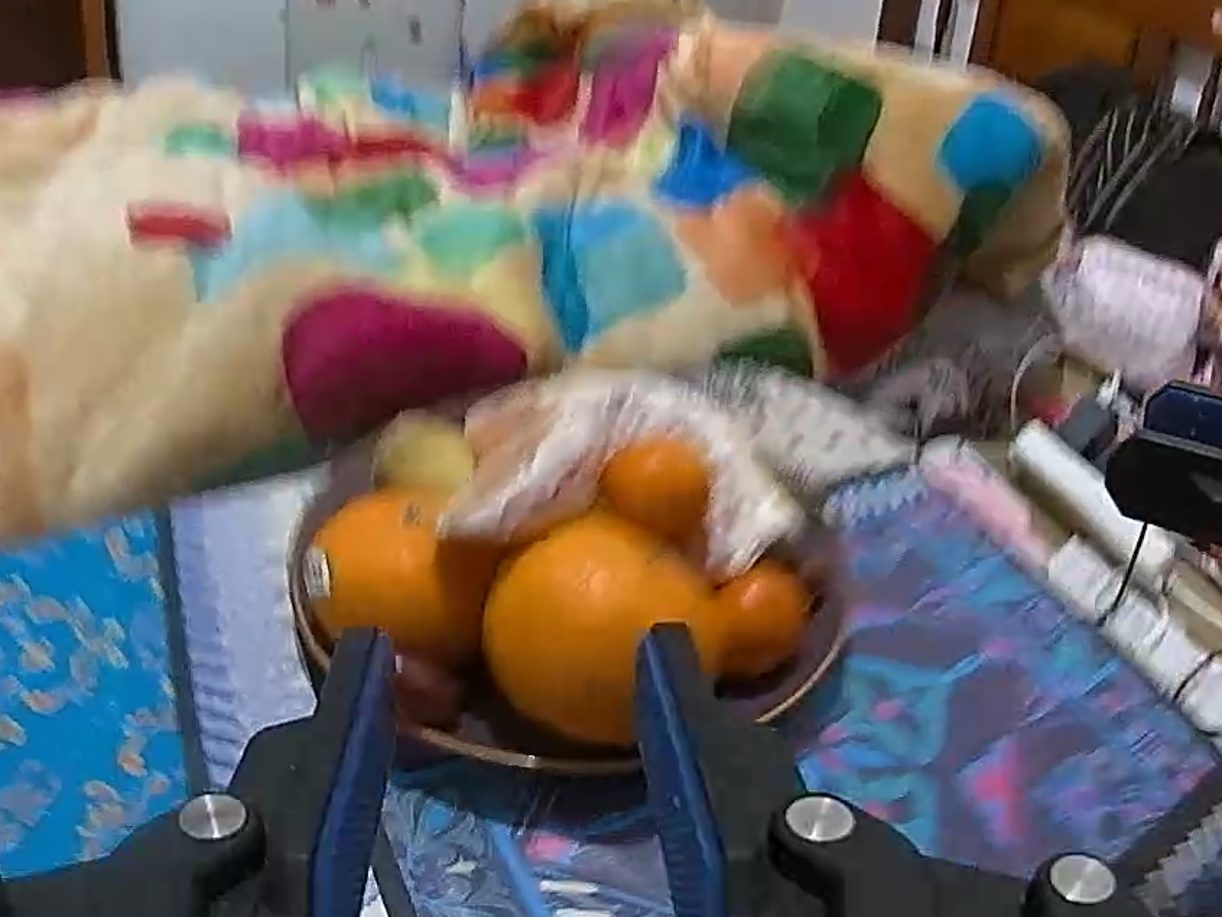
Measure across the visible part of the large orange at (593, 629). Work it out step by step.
Actual size ≈ 6.0 cm
Edge pixels: (509, 699), (682, 557)
Apparent size = sqrt((682 - 509)^2 + (699 - 557)^2) = 224 px
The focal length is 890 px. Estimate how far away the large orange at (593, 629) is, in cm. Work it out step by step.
Depth = focal length * actual size / apparent size = 890 * 6.0 / 224 = 23.8 cm
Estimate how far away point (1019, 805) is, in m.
0.233
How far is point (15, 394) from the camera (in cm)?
47.8
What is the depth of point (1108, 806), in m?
0.227
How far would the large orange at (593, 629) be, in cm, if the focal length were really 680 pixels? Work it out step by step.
Depth = focal length * actual size / apparent size = 680 * 6.0 / 224 = 18.2 cm
